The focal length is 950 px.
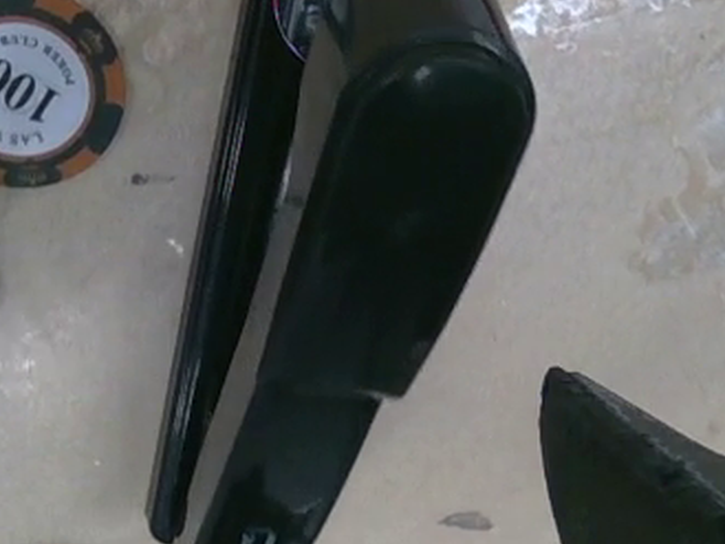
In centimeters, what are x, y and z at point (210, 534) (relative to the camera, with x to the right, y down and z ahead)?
(-2.9, 4.9, 17.8)

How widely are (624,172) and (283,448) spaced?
10.4 cm

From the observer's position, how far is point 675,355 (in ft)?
0.790

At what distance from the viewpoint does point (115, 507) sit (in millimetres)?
224

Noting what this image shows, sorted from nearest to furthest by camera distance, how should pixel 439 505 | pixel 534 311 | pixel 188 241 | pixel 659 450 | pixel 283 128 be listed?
pixel 659 450
pixel 283 128
pixel 188 241
pixel 534 311
pixel 439 505

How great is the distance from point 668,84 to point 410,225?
10.5 cm

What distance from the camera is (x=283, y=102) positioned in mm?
168

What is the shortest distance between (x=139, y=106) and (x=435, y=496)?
0.125 meters

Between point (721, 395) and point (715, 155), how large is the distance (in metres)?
0.068

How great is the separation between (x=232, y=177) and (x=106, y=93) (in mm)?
30

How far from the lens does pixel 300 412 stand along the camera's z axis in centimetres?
15.3

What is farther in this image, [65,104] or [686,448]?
[65,104]

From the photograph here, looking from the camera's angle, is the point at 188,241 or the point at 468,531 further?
the point at 468,531

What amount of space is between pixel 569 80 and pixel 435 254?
8.7cm

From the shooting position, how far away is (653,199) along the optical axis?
219 millimetres

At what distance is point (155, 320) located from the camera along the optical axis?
0.672ft

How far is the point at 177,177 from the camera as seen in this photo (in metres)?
0.191

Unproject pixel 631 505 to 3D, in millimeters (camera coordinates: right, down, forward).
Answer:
(31, 27, 111)

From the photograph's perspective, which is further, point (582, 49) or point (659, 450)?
point (582, 49)

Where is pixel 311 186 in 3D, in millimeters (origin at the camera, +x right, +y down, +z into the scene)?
(-7, -11, 125)

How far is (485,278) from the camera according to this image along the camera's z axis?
0.716ft

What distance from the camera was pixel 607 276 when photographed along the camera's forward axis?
0.740ft

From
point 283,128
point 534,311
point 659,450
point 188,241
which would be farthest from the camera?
point 534,311
